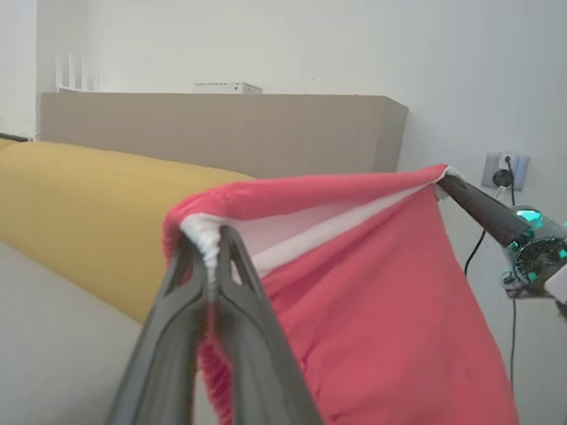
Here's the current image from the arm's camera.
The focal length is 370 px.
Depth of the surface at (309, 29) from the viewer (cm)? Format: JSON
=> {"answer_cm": 123.4}
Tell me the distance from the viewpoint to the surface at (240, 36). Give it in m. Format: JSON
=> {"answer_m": 1.347}
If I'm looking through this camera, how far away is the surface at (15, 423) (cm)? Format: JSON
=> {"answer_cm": 46.2}
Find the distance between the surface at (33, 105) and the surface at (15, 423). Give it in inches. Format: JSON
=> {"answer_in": 62.6}
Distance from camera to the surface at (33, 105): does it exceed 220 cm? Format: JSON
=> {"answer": false}
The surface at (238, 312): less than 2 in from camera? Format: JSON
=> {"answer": false}
